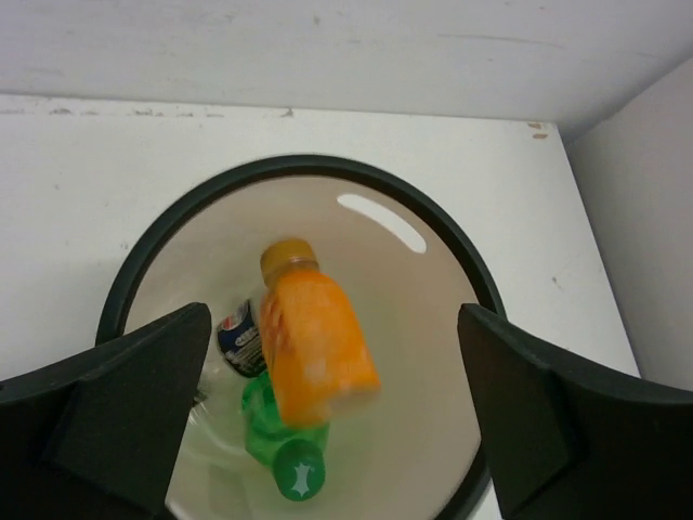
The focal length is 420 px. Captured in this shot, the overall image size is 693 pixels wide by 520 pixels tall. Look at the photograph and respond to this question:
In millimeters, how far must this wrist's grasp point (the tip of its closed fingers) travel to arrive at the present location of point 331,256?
119

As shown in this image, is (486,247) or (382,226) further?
(486,247)

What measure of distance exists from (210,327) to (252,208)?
0.078 metres

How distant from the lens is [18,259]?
0.365 metres

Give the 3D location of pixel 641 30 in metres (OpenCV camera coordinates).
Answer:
(0.342, -0.275, 0.490)

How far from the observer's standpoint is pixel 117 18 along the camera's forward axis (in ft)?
1.144

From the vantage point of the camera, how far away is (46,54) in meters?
0.369

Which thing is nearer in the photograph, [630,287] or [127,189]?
[127,189]

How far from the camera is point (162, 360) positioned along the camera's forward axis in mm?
114

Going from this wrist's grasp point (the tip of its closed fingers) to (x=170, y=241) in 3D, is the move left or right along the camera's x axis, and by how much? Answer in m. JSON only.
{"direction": "left", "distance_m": 0.071}

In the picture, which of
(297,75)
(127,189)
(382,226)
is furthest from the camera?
(297,75)

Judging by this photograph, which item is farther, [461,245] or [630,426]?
[461,245]

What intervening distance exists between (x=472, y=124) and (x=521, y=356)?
582 mm

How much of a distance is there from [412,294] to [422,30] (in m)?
0.309

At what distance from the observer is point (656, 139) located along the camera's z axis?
0.594 m

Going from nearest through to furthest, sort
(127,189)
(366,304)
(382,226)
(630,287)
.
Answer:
(382,226) → (366,304) → (127,189) → (630,287)

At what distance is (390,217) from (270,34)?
26.4 cm

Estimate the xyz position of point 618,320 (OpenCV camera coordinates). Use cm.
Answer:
(39.2, 7.9, 61.0)

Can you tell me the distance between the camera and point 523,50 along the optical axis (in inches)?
19.12

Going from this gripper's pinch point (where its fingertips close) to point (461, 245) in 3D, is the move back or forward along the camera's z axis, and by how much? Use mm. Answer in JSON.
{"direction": "forward", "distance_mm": 80}

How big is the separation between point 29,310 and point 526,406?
1.343ft

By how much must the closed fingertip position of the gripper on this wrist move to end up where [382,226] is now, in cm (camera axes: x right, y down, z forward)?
(2.5, -3.9, 9.7)

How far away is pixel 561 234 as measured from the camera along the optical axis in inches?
24.29

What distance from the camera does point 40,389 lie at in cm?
7.4

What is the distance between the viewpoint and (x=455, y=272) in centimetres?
23.8

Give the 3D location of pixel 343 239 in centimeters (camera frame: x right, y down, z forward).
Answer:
(-0.3, -1.6, 25.9)

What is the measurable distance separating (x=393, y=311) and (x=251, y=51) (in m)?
0.304
